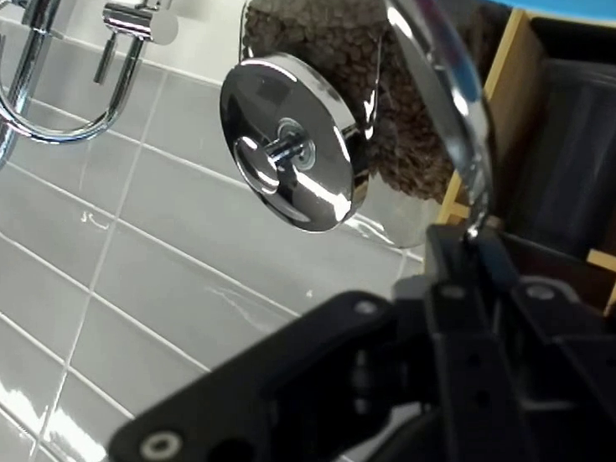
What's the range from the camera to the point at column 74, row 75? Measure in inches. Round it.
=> approximately 35 inches
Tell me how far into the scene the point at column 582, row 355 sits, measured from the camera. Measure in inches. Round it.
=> approximately 4 inches
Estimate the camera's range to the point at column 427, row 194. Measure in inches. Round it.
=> approximately 20 inches
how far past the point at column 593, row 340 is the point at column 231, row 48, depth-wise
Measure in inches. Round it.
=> approximately 24 inches
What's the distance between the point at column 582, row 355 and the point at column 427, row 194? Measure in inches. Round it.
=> approximately 16 inches
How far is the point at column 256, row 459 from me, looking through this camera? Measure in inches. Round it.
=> approximately 3 inches
